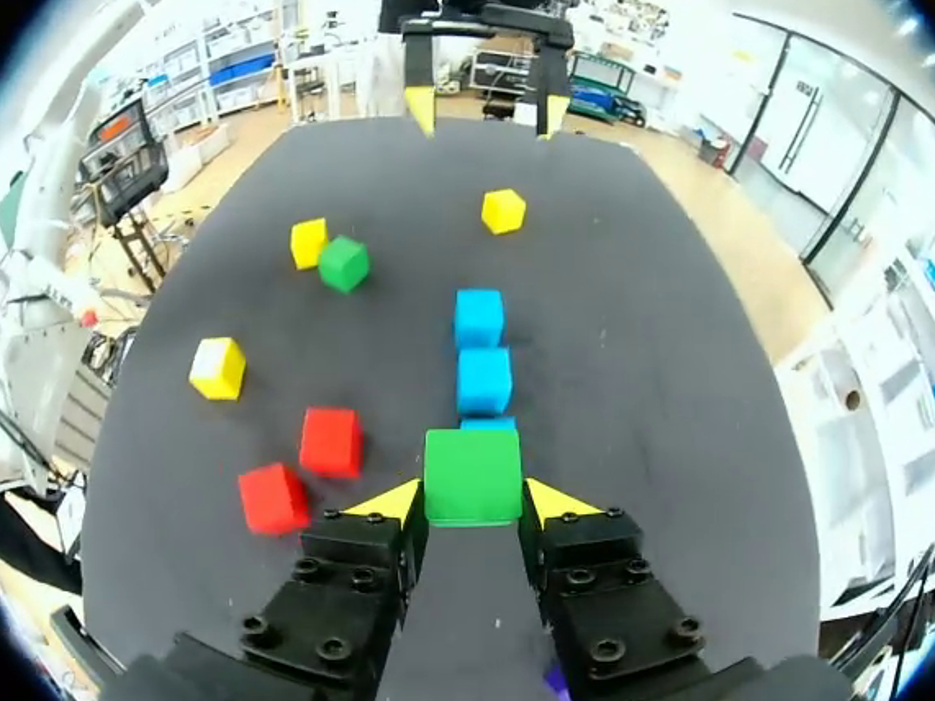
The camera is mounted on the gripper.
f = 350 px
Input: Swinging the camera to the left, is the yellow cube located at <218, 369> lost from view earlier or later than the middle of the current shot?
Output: later
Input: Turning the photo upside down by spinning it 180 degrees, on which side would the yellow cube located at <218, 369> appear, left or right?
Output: right
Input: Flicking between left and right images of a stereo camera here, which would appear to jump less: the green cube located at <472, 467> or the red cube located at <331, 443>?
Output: the red cube
